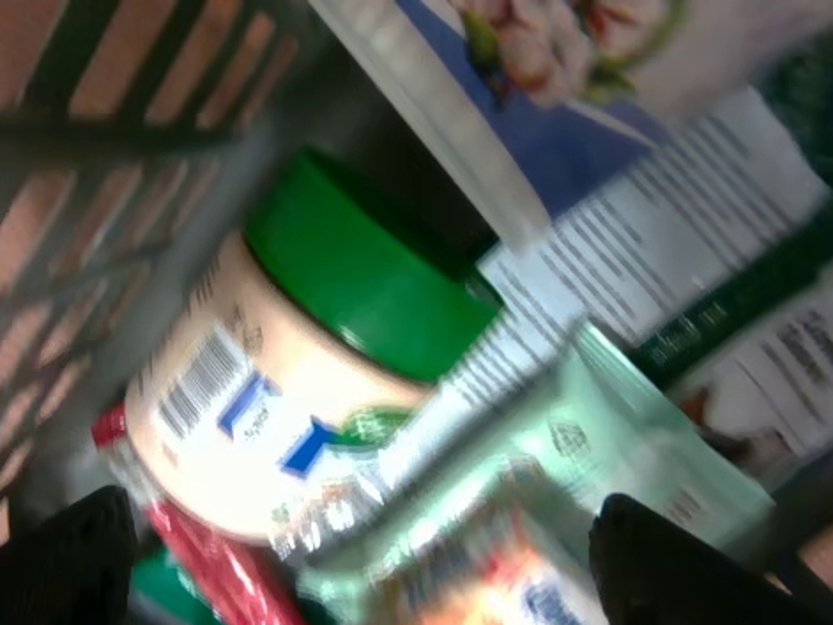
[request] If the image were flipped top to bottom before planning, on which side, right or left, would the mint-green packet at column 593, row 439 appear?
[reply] right
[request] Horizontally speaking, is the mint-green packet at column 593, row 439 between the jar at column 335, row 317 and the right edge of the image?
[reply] yes
